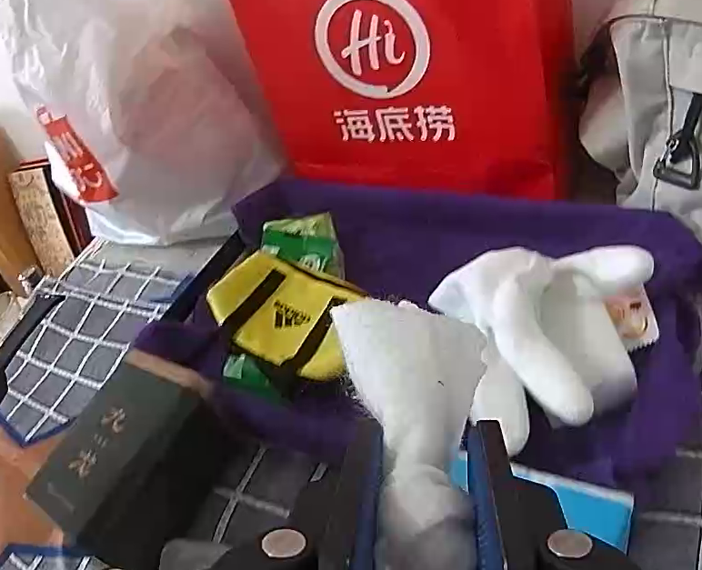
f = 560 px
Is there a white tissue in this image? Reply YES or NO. YES
